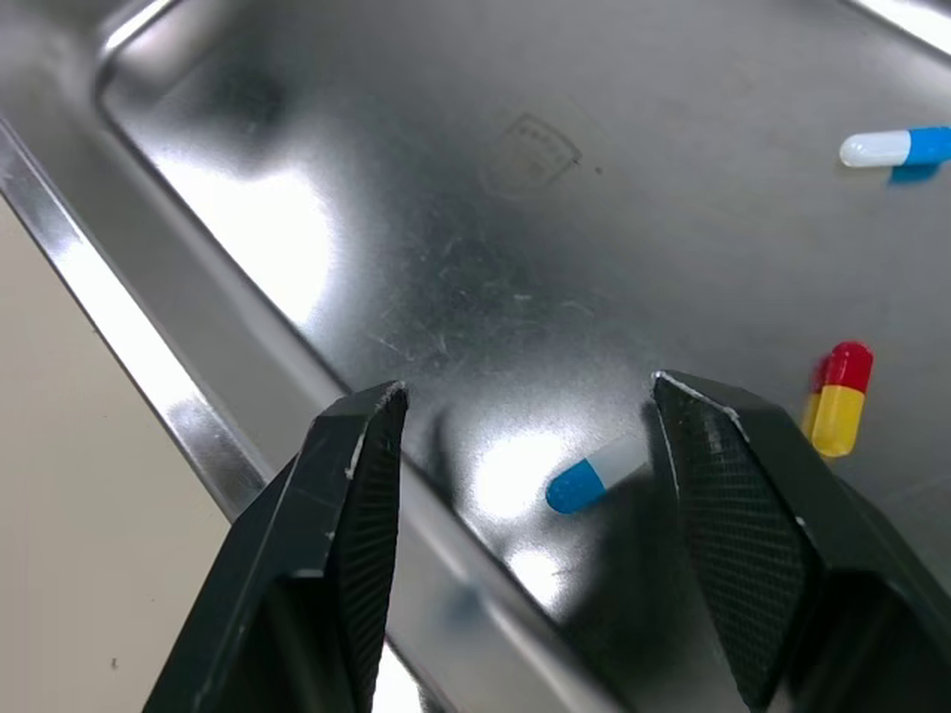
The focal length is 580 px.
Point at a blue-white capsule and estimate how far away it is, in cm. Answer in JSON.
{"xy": [593, 474], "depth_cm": 11.4}
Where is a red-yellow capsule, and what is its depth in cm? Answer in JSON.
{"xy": [837, 398], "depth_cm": 10.7}
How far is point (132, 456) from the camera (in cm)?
13.1
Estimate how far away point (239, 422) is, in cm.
11.7
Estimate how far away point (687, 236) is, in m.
0.128
